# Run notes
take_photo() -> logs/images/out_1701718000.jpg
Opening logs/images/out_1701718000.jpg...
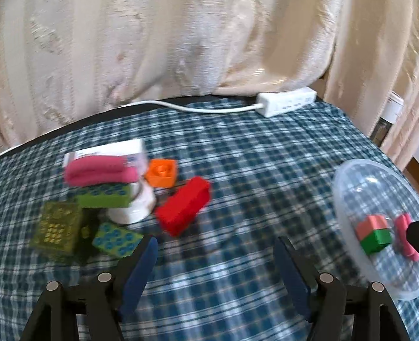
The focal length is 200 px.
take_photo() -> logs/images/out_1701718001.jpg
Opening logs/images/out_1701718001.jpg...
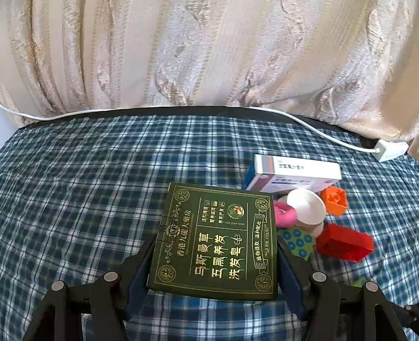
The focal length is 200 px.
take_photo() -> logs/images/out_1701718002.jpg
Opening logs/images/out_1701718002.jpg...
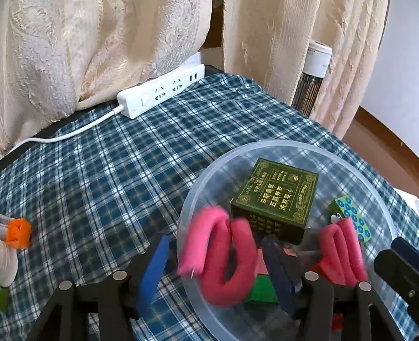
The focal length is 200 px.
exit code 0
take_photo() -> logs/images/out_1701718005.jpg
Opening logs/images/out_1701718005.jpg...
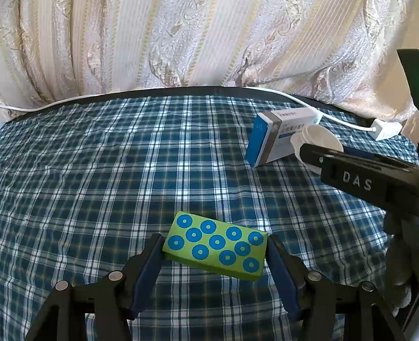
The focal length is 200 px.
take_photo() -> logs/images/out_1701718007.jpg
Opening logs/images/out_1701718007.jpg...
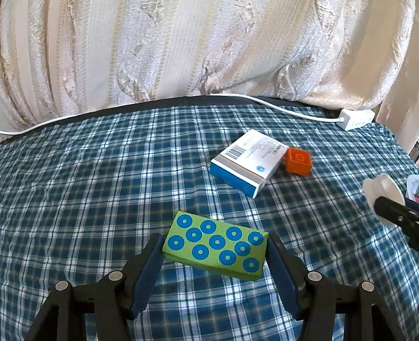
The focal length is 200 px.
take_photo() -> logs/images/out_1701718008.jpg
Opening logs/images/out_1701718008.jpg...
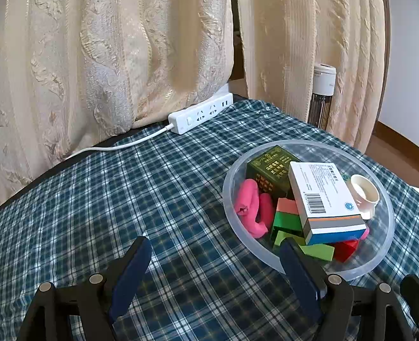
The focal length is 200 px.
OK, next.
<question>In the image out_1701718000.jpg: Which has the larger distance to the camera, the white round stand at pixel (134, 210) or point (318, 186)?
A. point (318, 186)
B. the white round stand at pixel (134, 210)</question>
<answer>A</answer>
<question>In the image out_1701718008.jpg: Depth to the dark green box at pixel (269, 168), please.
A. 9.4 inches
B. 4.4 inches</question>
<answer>A</answer>
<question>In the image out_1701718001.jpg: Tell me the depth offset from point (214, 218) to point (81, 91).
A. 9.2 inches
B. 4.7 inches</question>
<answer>A</answer>
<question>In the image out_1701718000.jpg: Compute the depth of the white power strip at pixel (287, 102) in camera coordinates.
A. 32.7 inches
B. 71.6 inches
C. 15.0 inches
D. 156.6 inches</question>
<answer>C</answer>
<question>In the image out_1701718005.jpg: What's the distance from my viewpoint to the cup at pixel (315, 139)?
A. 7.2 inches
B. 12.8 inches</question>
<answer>A</answer>
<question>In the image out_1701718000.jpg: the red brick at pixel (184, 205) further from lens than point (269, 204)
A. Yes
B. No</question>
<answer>B</answer>
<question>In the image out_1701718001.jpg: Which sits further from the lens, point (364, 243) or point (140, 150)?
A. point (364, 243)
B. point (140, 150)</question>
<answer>B</answer>
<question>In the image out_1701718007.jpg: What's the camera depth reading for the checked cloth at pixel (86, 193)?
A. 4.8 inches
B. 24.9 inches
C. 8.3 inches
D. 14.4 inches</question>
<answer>C</answer>
